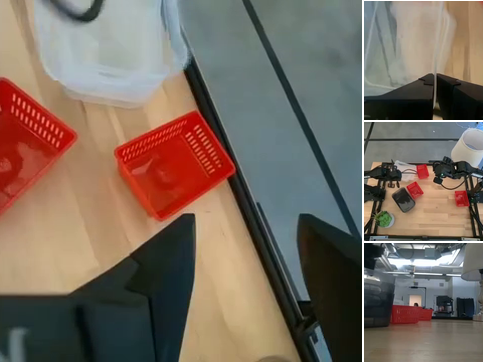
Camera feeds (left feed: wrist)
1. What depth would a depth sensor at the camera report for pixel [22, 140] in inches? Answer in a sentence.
The camera sees pixel [22, 140] at a depth of 18 inches.
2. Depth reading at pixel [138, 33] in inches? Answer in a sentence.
The camera depth at pixel [138, 33] is 22 inches.
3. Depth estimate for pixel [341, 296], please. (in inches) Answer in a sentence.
The camera's distance to pixel [341, 296] comes out to 3 inches.
